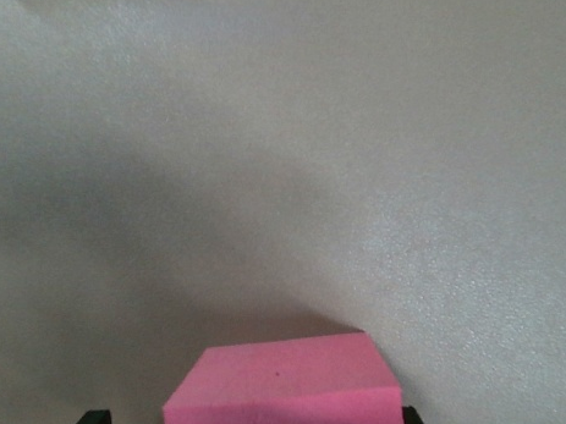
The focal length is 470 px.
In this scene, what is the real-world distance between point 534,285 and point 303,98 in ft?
0.35

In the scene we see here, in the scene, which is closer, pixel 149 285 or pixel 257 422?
pixel 257 422

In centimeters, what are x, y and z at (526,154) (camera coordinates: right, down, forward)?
(8.7, -2.0, 17.0)

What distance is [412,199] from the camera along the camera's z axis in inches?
6.72

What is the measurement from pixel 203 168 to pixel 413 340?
0.10 meters

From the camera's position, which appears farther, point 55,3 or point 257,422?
point 55,3

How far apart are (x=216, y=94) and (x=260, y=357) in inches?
3.67

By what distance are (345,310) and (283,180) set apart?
0.172ft

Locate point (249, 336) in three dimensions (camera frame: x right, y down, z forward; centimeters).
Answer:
(-1.2, 4.6, 17.0)

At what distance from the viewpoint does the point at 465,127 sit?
17.1 centimetres

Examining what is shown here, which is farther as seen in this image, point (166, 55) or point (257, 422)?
point (166, 55)

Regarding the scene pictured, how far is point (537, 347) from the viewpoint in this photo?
168mm

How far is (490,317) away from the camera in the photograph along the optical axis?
0.17 metres

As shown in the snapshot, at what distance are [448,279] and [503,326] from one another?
0.03 meters

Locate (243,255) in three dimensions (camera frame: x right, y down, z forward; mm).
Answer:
(-14, 16, 171)

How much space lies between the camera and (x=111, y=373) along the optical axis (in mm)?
170

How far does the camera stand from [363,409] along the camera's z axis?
0.363ft

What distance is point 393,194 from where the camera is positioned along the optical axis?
0.17m

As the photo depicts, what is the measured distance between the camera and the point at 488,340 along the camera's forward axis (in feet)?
0.55

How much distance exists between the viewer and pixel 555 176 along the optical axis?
0.17 meters

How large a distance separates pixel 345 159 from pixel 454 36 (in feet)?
0.19
